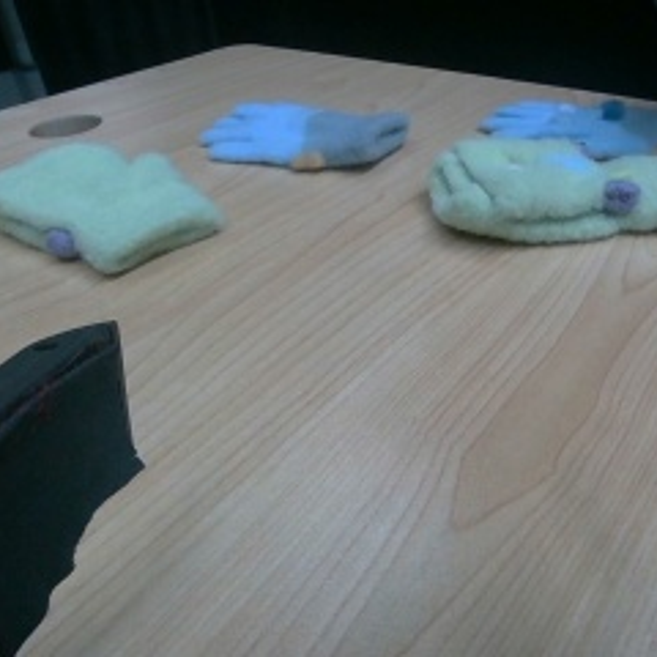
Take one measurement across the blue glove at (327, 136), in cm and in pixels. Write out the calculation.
True span ≈ 12.5 cm
Opposite edges: (203, 136), (403, 136)
Span in pixels = 403 - 203 = 200 px
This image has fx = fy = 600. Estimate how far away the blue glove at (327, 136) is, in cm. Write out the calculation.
Distance from the camera = focal length * true span / span in pixels = 600 * 12.5 / 200 = 37.5 cm
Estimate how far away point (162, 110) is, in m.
0.44
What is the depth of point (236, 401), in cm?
18.7
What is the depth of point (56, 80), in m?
1.57
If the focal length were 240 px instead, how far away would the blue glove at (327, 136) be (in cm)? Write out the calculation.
Distance from the camera = focal length * true span / span in pixels = 240 * 12.5 / 200 = 15.0 cm
